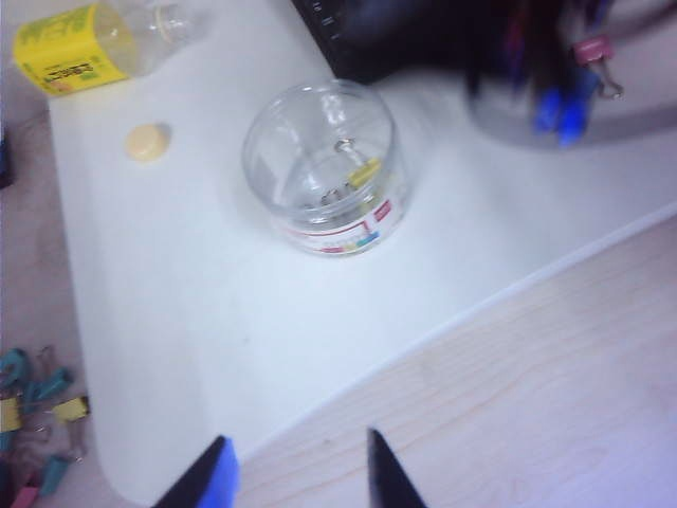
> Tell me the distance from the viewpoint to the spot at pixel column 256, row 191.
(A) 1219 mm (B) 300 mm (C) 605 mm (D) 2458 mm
B
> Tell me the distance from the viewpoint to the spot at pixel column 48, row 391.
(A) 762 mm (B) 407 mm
B
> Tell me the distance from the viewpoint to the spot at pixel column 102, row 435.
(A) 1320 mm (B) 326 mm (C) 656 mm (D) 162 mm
B
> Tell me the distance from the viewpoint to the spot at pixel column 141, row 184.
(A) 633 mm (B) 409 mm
B
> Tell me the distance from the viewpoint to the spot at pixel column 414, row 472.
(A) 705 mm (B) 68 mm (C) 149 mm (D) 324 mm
D
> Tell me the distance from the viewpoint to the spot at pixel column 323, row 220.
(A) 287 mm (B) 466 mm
A
